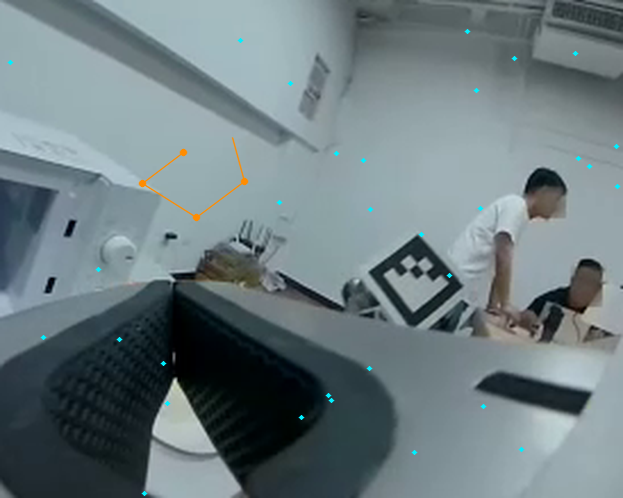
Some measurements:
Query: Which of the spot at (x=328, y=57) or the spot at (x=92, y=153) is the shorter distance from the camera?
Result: the spot at (x=92, y=153)
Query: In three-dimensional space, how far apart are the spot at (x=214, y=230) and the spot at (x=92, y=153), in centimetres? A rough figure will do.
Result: 243cm
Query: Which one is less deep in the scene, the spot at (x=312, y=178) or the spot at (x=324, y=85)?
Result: the spot at (x=324, y=85)
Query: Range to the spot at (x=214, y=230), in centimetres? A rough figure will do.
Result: 280cm
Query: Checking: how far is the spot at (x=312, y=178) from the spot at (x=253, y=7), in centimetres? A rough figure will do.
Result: 225cm
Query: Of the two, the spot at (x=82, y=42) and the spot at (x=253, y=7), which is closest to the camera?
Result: the spot at (x=82, y=42)
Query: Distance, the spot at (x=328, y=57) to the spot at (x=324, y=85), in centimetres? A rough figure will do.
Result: 27cm
